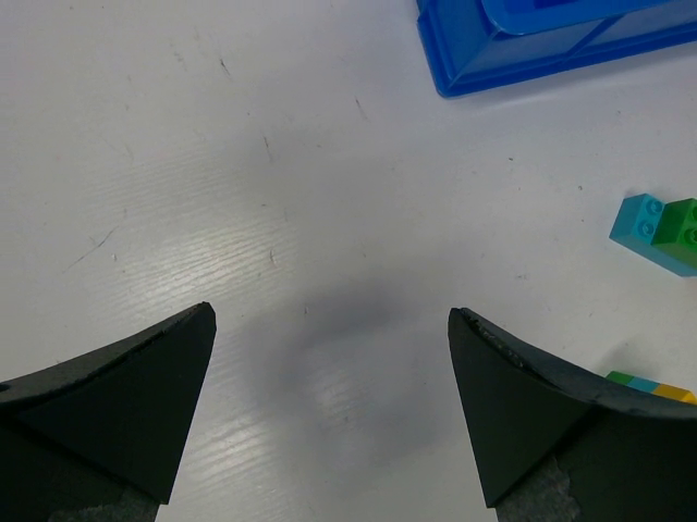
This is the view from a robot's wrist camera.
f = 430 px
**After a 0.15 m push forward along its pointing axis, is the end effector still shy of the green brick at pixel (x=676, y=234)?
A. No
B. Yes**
A

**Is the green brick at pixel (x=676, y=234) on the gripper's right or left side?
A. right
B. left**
A

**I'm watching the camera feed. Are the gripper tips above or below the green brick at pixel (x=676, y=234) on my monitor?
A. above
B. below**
B

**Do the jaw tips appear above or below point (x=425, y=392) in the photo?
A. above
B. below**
A

